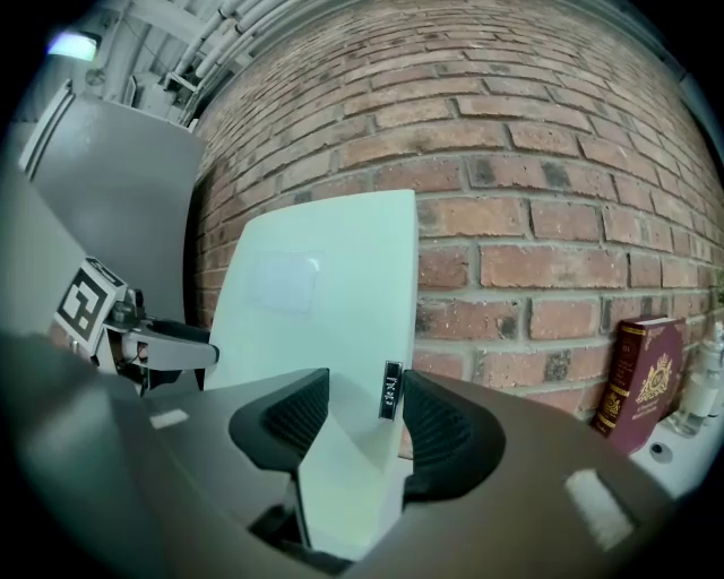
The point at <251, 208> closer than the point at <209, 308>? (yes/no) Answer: Yes.
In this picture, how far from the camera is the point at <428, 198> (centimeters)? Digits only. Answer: 18.1
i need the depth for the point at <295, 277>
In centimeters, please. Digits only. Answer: 13.1
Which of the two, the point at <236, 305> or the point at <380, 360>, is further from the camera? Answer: point at <236, 305>
